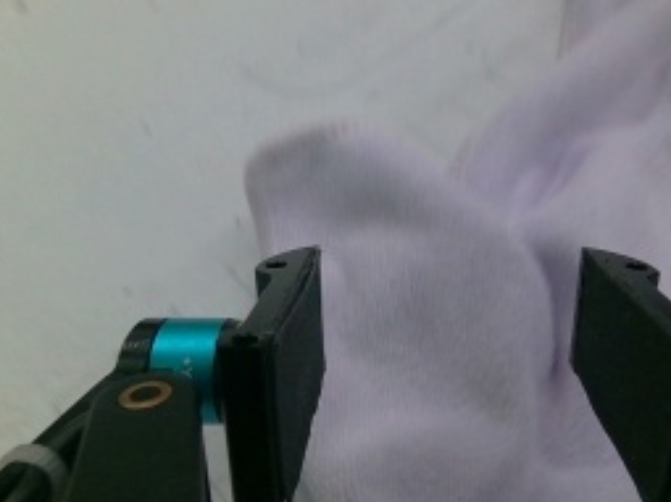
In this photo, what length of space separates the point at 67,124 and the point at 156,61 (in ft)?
0.155

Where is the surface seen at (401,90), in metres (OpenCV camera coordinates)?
(0.027, -0.066, 0.235)

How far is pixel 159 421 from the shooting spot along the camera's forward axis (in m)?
0.065

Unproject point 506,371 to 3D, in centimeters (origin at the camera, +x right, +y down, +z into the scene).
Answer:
(4.8, 3.4, 15.5)

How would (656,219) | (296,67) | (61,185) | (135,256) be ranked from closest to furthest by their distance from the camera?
(656,219) → (135,256) → (61,185) → (296,67)

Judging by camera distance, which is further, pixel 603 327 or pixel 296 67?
pixel 296 67

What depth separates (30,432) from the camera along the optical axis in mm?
172

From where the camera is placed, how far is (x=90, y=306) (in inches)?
7.64

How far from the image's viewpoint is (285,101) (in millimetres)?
238

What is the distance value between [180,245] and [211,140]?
49 millimetres

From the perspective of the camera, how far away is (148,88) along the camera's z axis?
0.827 feet

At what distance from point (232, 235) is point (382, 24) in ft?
0.412

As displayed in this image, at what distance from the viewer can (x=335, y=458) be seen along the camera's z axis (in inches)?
5.27

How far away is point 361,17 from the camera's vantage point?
0.867 feet

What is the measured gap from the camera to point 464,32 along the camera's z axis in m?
0.251

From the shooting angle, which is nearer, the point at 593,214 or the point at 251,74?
the point at 593,214

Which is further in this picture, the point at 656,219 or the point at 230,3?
the point at 230,3

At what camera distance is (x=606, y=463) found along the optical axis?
142 mm

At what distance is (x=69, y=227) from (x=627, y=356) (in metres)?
0.193

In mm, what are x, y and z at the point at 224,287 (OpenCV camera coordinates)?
(-36, 12, 192)

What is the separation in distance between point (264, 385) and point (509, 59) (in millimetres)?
209

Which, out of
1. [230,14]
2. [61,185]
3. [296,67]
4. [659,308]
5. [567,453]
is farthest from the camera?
[230,14]

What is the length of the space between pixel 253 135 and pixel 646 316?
0.587 ft
